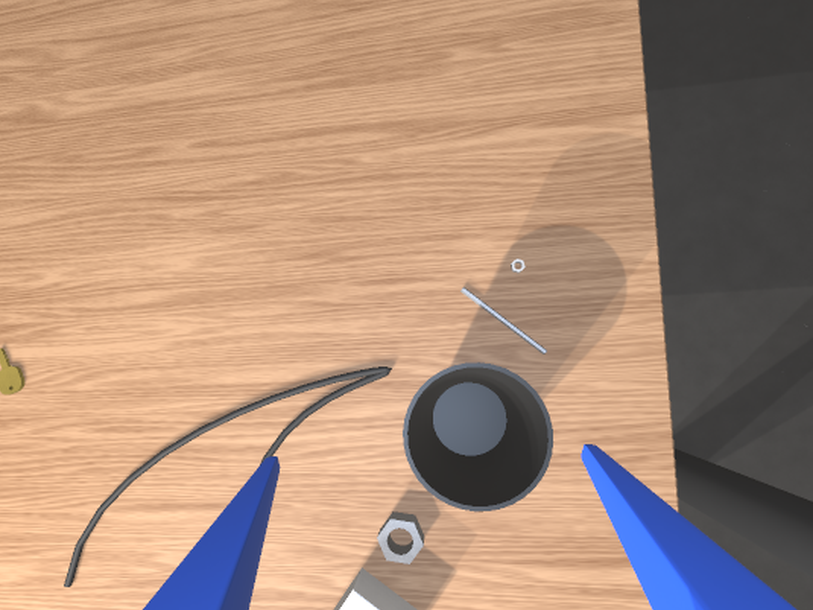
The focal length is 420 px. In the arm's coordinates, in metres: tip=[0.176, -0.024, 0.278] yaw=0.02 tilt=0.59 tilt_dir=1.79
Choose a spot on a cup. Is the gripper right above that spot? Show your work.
Cup: at (477, 437)
Going straight down, the gripper lands at: (439, 394)
Gap right in the picture: about 0.028 m
Gap up in the picture: about -0.036 m
Picture right, in the arm's axes = (cos(yaw), sin(yaw)) = (cos(0.02), sin(0.02)) = (1.000, 0.020)
Picture up, in the arm's axes = (-sin(yaw), cos(yaw)) = (-0.020, 1.000)
Move = gap right * picture right + gap up * picture up = 0.028 * (1.000, 0.020) + (-0.036) * (-0.020, 1.000) = (0.029, -0.035) m
Target = tip + move = (0.176, -0.024) + (0.029, -0.035) = (0.205, -0.059) m
Distance to move = sqrt(0.029^2 + (-0.035)^2) = 0.045 m
Lined up (within 0.02 m)? 0.045 >= 0.02, so no
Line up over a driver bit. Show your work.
Driver bit: at (503, 321)
Going straight down, the gripper lands at: (439, 394)
Gap right in the picture: about 0.053 m
Gap up in the picture: about 0.056 m
Picture right, in the arm's axes = (cos(yaw), sin(yaw)) = (cos(0.02), sin(0.02)) = (1.000, 0.020)
Picture up, in the arm's axes = (-sin(yaw), cos(yaw)) = (-0.020, 1.000)
Move = gap right * picture right + gap up * picture up = 0.053 * (1.000, 0.020) + 0.056 * (-0.020, 1.000) = (0.052, 0.057) m
Target = tip + move = (0.176, -0.024) + (0.052, 0.057) = (0.228, 0.033) m
Distance to move = sqrt(0.052^2 + 0.057^2) = 0.077 m
Already lined up (within 0.02 m)? 0.077 >= 0.02, so no
